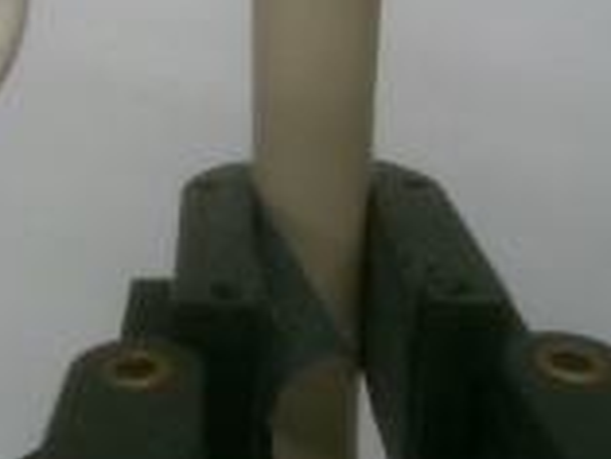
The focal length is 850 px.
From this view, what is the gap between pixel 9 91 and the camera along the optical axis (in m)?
0.237

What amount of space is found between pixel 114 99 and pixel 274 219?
16.2cm

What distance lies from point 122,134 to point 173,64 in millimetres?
27

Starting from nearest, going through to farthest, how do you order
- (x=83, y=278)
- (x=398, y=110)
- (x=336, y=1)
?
1. (x=336, y=1)
2. (x=83, y=278)
3. (x=398, y=110)

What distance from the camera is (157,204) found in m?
0.218

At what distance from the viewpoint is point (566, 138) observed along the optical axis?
226 mm

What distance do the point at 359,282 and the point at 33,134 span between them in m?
0.162

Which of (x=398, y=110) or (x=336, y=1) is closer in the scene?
(x=336, y=1)

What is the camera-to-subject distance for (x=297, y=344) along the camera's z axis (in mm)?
85

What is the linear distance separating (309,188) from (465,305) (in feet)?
0.059

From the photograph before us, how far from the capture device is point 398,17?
0.246 meters

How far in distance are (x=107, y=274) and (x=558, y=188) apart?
0.115m

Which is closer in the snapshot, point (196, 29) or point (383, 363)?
point (383, 363)

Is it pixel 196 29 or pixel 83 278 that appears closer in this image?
pixel 83 278

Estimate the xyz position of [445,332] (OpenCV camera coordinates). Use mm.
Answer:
(12, 9, 77)

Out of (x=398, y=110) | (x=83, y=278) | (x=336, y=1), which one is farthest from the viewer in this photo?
(x=398, y=110)

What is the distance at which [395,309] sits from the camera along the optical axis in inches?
3.27

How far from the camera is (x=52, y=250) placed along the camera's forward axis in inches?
8.40

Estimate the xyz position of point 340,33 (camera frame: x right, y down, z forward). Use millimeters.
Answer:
(3, -18, 75)

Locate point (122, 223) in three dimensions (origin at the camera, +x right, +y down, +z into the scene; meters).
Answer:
(-0.048, -0.002, 0.216)

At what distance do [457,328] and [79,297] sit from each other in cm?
14.8

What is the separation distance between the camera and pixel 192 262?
79 mm

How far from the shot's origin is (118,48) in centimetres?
24.3
